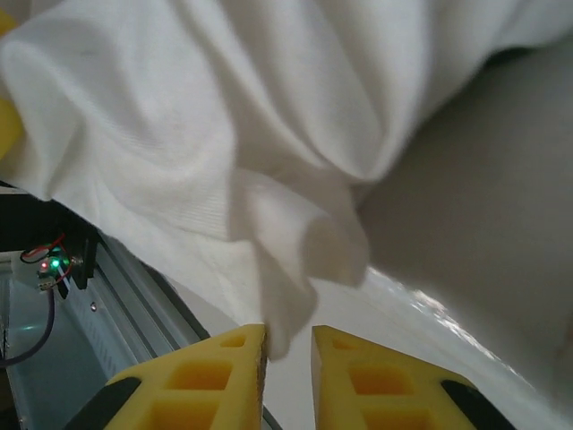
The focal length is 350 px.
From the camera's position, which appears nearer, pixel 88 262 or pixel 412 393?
pixel 412 393

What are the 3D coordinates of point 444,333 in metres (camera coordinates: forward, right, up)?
(0.113, 0.052, -0.038)

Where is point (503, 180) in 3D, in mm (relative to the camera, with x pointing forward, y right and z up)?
(100, 63, 10)

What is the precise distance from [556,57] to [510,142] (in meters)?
0.023

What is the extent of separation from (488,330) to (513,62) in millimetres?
78

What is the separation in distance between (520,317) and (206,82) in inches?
4.09

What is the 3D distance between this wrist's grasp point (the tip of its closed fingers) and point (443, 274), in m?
0.055

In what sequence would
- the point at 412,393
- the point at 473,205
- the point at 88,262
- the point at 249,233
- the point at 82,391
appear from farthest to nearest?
the point at 82,391 > the point at 88,262 > the point at 473,205 > the point at 249,233 > the point at 412,393

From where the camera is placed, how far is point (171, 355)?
7.3 cm

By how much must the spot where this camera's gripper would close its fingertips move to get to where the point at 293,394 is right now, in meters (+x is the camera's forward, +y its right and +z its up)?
(0.068, 0.003, -0.049)

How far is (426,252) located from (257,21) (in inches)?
3.44

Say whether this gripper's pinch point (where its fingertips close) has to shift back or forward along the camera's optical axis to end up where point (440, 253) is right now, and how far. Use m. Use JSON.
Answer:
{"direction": "forward", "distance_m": 0.019}

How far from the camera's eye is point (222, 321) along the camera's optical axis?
201mm

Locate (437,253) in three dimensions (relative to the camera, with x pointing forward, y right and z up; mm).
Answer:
(114, 50, -13)

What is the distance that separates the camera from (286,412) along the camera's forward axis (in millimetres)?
166

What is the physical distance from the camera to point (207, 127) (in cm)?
7.8

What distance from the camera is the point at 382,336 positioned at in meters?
0.129

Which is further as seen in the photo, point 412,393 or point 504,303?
point 504,303

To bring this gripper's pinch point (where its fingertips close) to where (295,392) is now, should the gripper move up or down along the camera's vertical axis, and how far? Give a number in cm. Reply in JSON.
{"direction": "down", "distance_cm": 4.8}

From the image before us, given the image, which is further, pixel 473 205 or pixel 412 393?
pixel 473 205

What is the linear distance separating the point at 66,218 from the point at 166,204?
1.187ft

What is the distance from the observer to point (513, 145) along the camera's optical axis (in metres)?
0.098

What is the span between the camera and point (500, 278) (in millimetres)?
102

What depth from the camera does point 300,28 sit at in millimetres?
67

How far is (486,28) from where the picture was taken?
9.9 centimetres

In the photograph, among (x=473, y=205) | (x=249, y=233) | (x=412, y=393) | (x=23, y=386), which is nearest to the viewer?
(x=412, y=393)
